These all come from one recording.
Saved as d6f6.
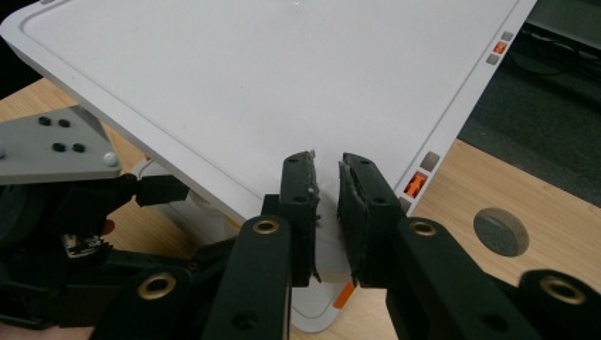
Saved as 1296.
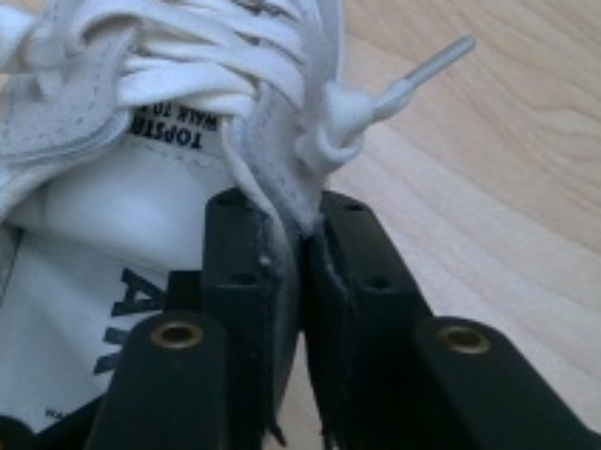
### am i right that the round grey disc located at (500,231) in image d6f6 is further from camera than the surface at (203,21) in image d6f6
yes

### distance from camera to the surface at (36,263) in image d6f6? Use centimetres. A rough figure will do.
about 14 cm

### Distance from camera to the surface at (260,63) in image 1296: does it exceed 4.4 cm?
yes

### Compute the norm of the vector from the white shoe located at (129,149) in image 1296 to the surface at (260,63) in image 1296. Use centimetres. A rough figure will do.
about 3 cm

